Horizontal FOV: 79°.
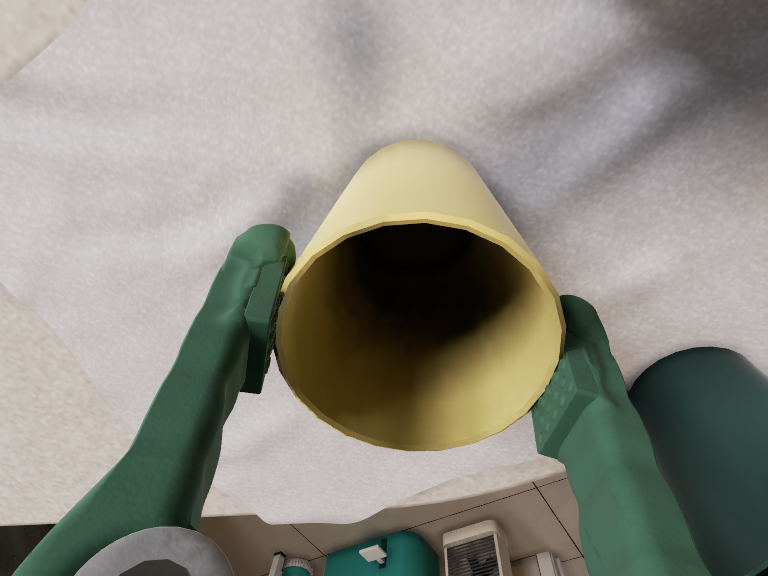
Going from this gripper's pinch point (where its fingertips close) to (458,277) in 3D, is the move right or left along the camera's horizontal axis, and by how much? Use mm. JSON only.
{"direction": "right", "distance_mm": 22}

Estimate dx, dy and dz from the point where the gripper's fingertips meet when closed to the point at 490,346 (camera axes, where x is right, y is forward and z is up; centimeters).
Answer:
(2.5, 1.3, -1.3)

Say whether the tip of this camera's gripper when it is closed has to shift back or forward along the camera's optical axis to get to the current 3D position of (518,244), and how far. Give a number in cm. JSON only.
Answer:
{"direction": "back", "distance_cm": 3.6}

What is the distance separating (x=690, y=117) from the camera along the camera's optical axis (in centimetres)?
17.6

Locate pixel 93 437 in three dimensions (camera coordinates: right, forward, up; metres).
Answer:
(-0.180, 0.286, -0.092)

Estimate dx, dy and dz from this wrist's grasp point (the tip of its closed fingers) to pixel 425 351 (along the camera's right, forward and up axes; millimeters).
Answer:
(6, 28, -17)

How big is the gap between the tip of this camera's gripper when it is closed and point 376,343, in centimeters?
3.4

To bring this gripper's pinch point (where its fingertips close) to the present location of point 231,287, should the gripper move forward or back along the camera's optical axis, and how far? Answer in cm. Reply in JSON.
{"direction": "back", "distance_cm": 3.0}

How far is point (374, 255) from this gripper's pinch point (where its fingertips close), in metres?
0.077

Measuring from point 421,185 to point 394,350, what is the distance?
0.067m

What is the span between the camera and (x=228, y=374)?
86mm

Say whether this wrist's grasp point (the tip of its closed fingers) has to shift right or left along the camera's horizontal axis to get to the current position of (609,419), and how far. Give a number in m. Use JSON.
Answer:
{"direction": "right", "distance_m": 0.039}

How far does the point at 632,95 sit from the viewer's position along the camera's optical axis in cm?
17.3

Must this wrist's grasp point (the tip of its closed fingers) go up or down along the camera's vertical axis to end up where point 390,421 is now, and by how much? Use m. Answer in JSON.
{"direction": "down", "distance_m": 0.034}

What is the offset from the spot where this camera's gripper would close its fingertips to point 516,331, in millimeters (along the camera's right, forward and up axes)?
(31, 3, -8)

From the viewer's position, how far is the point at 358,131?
18.6 centimetres

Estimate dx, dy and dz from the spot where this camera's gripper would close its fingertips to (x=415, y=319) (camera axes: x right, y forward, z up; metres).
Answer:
(0.004, 0.045, -0.007)

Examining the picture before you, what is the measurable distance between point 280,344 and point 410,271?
0.345ft

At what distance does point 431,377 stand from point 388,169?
68 millimetres

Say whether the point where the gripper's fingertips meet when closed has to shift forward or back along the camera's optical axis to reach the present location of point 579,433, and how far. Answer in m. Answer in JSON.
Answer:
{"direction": "back", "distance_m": 0.033}
